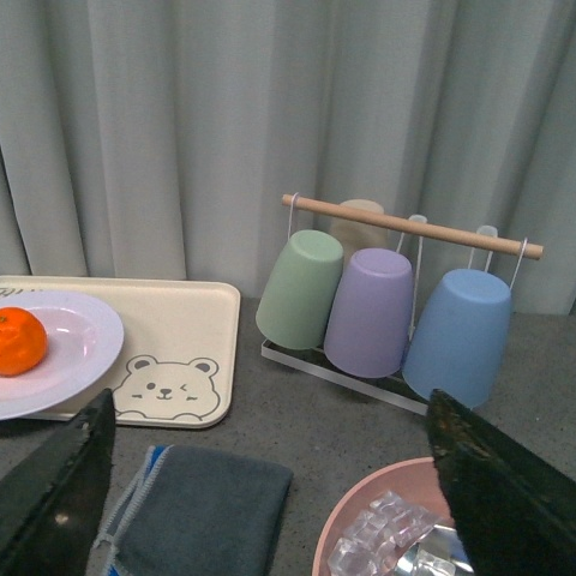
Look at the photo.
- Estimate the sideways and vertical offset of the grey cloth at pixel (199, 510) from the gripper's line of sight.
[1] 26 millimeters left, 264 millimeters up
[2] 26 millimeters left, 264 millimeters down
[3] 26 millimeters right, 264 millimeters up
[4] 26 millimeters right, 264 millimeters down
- [2] 26 millimeters left, 264 millimeters down
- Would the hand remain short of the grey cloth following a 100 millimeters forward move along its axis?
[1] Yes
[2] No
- [1] Yes
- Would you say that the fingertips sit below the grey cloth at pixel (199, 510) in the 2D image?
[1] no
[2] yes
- [1] no
